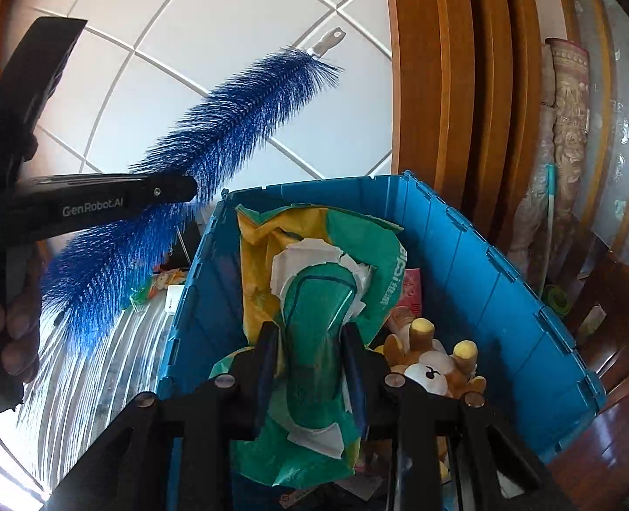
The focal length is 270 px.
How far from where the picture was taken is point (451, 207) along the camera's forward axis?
15.90 inches

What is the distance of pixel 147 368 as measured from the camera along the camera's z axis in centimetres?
51.2

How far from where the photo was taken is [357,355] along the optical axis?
3.60 inches

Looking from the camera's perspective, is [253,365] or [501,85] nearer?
[253,365]

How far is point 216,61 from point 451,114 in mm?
645

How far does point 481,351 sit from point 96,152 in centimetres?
116.3

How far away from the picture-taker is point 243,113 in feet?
0.582

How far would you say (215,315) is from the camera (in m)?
0.311

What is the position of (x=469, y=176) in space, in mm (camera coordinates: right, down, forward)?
(463, -237, 682)

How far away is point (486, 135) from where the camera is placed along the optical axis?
595 mm

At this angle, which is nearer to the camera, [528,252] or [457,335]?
[457,335]

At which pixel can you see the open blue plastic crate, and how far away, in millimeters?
[504, 280], 278 millimeters

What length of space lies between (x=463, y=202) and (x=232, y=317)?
0.726m

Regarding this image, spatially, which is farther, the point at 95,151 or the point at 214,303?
the point at 95,151

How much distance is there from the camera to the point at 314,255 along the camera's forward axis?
123mm

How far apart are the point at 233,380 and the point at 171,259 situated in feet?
2.703

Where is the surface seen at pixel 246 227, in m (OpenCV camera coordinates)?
(-0.035, -0.014, 0.136)

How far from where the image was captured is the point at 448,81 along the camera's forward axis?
0.511 metres
